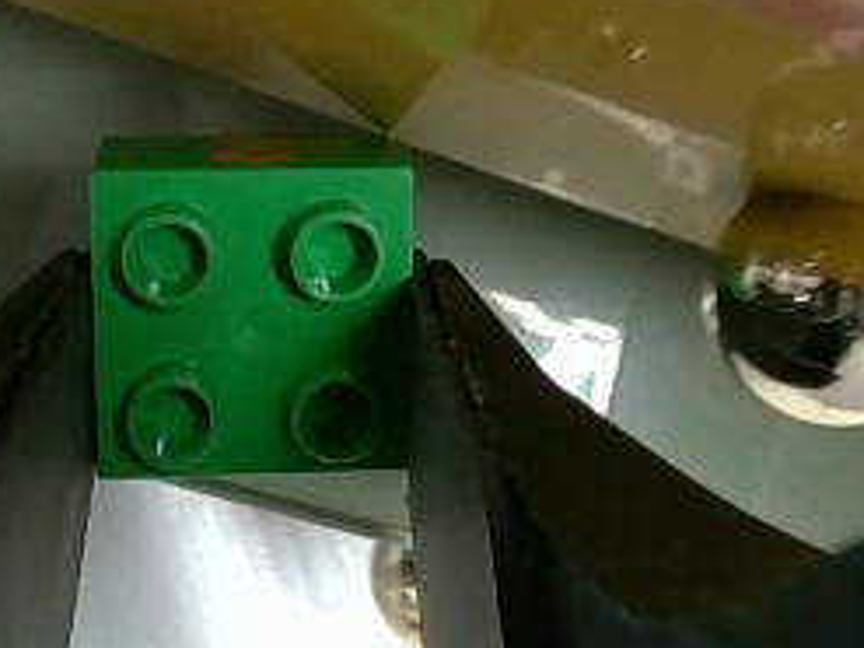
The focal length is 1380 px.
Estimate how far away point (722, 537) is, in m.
0.077
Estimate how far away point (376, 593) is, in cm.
25.1
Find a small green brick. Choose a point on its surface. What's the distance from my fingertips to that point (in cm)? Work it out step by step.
Where the fingertips would meet: at (257, 293), depth ≈ 14.9 cm
Small green brick: at (250, 257), depth ≈ 13.4 cm
Ahead = object depth - fingertip depth = 13.4 - 14.9 = -1.5 cm
Right of the fingertips ≈ 0.0 cm
Down from the fingertips ≈ -0.5 cm
Straight-line distance = sqrt(ahead^2 + right^2 + down^2) = sqrt((-1.5)^2 + 0.0^2 + (-0.5)^2) = 1.6 cm
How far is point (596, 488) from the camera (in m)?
0.085
